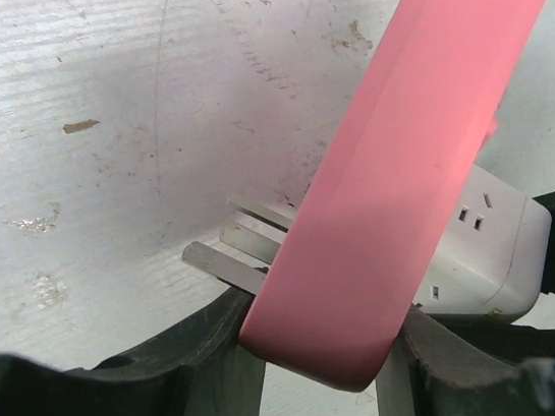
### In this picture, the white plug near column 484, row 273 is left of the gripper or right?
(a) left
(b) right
b

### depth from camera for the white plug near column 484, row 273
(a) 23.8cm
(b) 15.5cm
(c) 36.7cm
b

